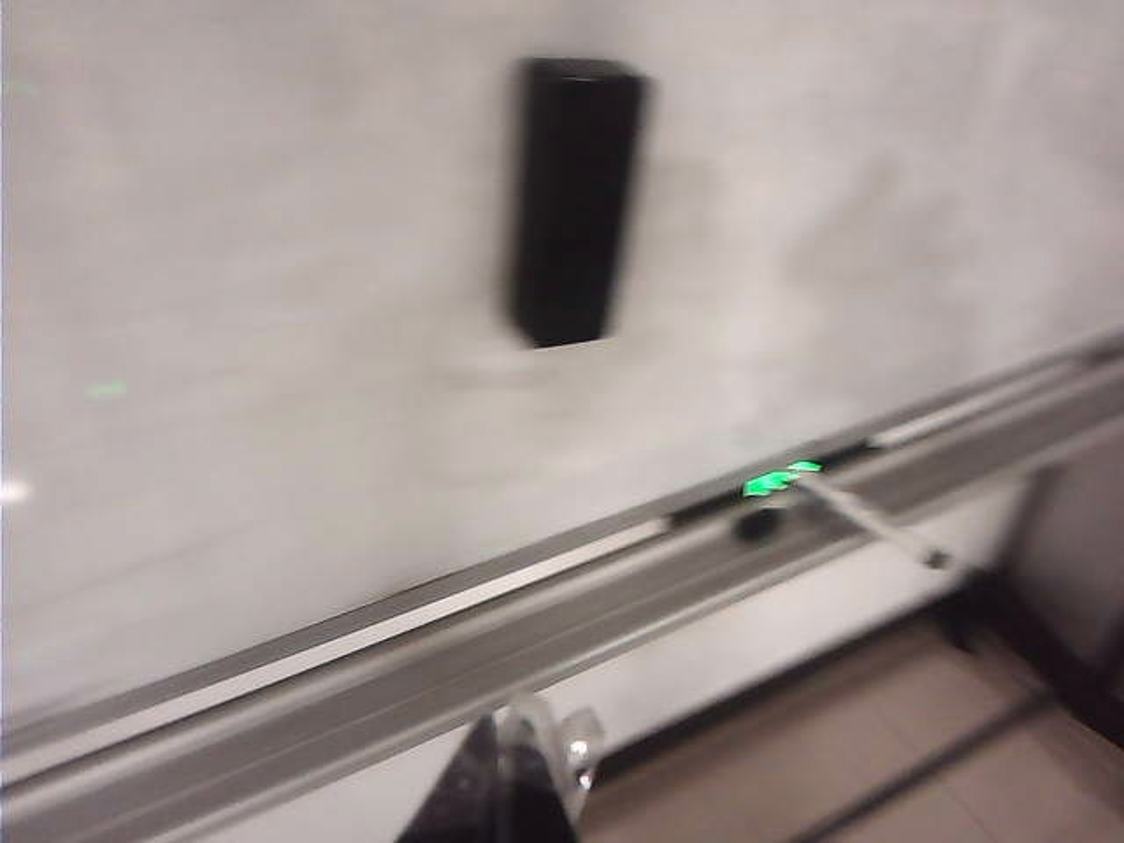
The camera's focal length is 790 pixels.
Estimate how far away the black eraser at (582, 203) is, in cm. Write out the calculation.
Actual size: about 5.3 cm
Endpoints: (512, 199), (630, 207)
Apparent size = sqrt((630 - 512)^2 + (207 - 199)^2) = 118 px
Distance from the camera = focal length * actual size / apparent size = 790 * 5.3 / 118 = 35.5 cm
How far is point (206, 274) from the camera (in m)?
0.321
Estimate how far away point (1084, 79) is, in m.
0.482
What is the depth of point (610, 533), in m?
0.541
